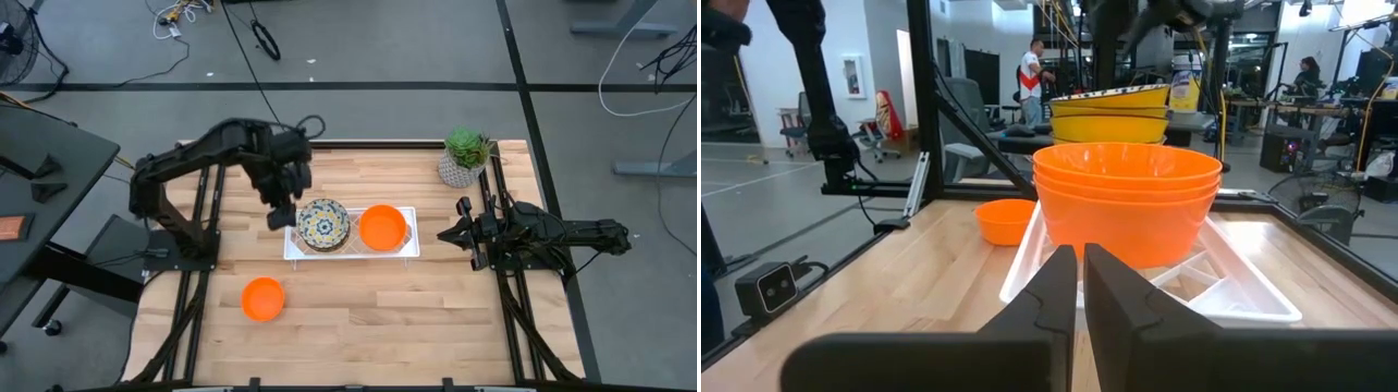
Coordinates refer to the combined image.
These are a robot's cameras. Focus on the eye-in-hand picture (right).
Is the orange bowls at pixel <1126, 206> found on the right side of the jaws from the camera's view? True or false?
true
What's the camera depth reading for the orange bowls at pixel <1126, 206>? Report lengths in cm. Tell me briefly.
17.9 cm, roughly.
